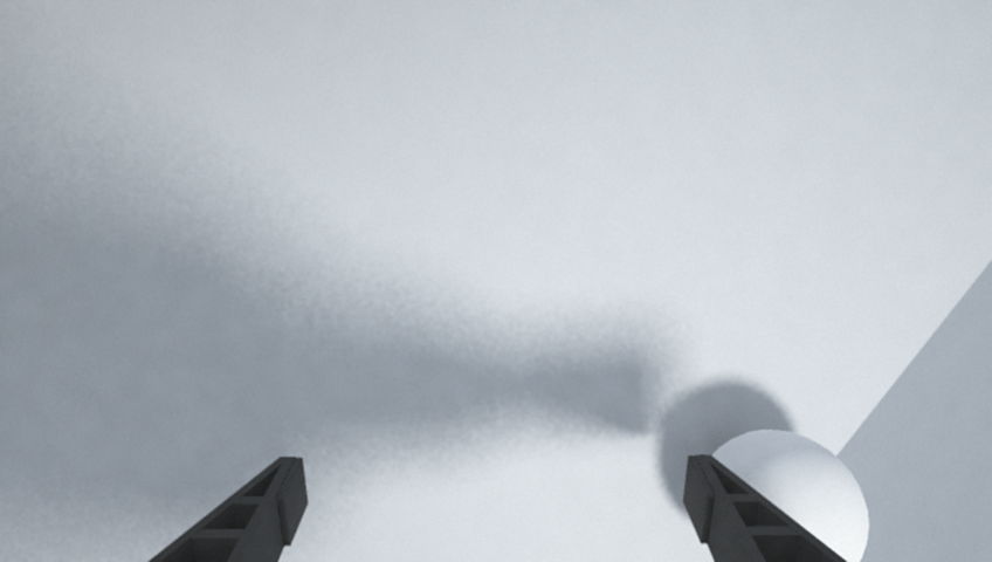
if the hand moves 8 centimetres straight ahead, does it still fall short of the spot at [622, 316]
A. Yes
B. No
B
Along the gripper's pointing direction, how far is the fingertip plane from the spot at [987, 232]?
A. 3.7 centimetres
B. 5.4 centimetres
B
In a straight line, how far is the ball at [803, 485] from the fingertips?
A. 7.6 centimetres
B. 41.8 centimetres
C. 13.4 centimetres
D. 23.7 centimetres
A
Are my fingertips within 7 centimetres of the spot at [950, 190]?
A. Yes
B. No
B
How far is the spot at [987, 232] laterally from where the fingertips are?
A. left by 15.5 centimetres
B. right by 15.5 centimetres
B
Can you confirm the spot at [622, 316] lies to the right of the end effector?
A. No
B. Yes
B
